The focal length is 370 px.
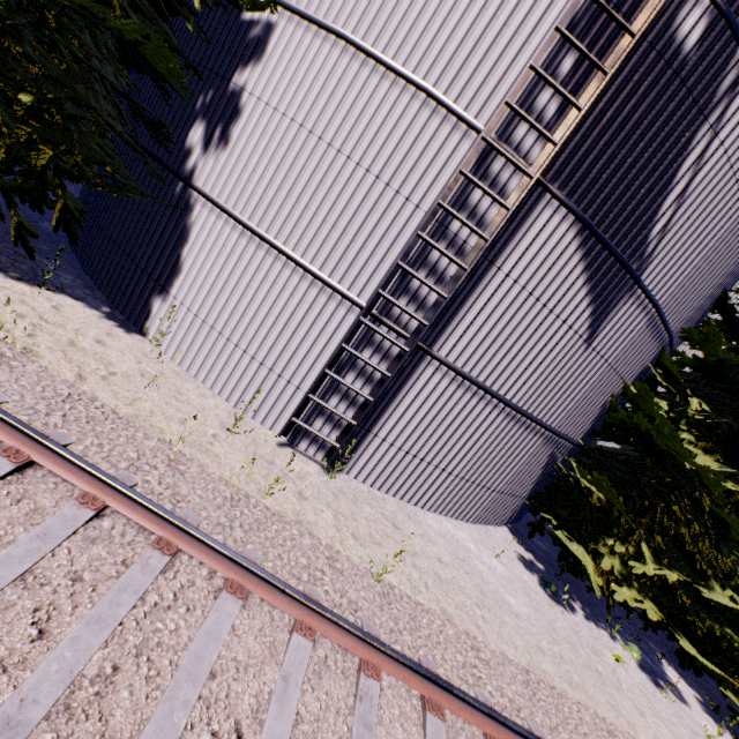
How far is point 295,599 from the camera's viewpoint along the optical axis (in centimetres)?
362

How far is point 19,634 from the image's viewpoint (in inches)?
94.7

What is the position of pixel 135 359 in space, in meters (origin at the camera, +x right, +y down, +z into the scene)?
(-3.84, -0.16, 6.07)

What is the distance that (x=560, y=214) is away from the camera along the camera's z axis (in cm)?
583

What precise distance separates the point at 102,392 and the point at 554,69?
7714mm

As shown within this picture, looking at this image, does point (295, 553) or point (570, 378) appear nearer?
point (295, 553)

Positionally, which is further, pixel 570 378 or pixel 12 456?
pixel 570 378

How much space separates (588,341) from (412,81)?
530 cm

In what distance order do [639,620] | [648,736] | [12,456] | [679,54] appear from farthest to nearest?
[639,620] > [648,736] > [679,54] > [12,456]

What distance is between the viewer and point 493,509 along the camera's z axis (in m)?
8.66

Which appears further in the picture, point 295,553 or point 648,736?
point 648,736

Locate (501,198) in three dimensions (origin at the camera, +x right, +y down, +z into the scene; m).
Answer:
(2.04, -2.64, 5.69)

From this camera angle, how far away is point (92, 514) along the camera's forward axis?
129 inches

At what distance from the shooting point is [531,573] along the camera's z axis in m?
8.15

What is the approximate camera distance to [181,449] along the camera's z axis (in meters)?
4.52

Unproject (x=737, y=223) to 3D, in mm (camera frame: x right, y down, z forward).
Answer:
(6866, -2727, 6898)

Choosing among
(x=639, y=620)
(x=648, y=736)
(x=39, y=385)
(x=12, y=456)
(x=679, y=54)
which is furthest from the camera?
(x=639, y=620)

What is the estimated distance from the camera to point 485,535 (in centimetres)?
840

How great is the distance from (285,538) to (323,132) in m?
5.89

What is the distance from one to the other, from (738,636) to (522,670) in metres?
7.14

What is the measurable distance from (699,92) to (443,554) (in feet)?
27.4

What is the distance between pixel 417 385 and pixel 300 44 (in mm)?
5685

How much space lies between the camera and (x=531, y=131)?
5.44 metres
